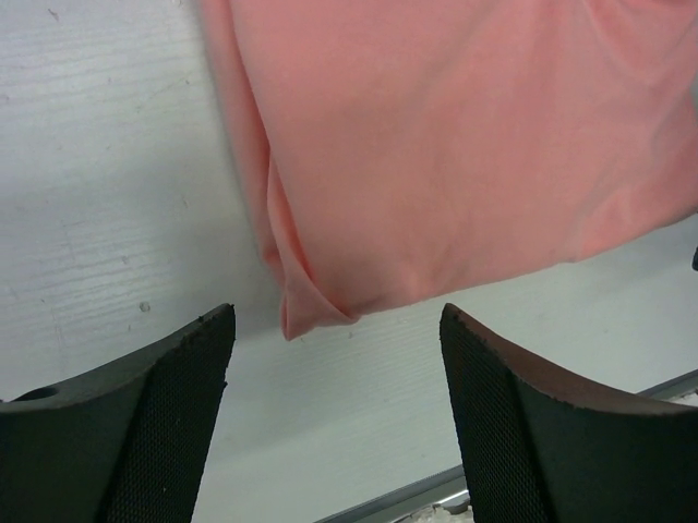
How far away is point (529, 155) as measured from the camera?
0.562ft

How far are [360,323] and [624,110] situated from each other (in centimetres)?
15.0

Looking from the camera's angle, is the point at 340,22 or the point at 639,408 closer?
the point at 639,408

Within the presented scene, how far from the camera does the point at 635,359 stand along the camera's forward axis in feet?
0.90

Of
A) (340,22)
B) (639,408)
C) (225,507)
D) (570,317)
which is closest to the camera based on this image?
(639,408)

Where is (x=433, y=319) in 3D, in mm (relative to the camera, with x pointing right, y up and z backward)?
(39, -28, -217)

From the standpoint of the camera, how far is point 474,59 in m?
0.16

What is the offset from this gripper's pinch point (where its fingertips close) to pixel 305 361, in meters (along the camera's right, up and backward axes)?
(-0.016, -0.021, -0.053)

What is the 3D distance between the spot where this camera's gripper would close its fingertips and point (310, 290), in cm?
2.0

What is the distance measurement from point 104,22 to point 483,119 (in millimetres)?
139

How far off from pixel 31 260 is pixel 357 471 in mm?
182

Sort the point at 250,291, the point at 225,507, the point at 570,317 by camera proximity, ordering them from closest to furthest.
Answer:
the point at 250,291, the point at 225,507, the point at 570,317

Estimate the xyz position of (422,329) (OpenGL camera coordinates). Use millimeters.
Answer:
(34, -33, -216)

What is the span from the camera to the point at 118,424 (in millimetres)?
77

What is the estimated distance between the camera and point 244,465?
20.8 centimetres

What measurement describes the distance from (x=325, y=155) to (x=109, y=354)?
12.1 centimetres

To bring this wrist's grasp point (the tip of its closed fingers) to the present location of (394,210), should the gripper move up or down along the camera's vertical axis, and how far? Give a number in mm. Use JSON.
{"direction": "up", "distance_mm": 45}

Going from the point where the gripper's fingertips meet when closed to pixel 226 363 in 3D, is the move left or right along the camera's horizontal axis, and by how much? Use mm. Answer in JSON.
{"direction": "left", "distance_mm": 35}

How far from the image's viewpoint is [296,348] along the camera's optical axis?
0.650ft

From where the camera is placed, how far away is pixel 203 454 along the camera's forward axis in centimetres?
12.1

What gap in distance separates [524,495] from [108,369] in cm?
8.7

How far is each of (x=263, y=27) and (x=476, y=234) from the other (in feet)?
0.36

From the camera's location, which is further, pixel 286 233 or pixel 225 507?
pixel 225 507

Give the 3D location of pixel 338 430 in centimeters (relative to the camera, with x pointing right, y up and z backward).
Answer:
(-0.9, -8.6, -21.9)

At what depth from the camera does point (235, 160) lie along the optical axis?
165mm

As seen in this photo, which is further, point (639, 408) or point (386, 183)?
point (386, 183)

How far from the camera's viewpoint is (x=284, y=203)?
15.5 cm
